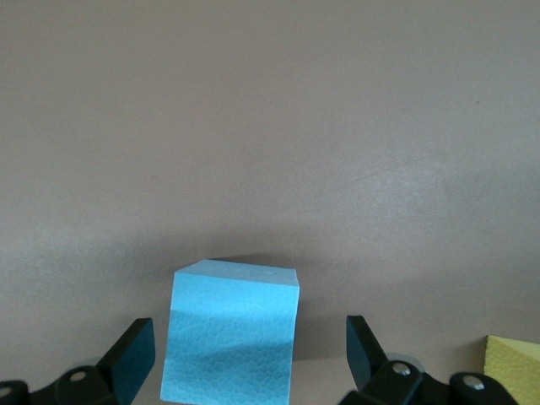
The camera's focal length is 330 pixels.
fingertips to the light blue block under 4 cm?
Yes
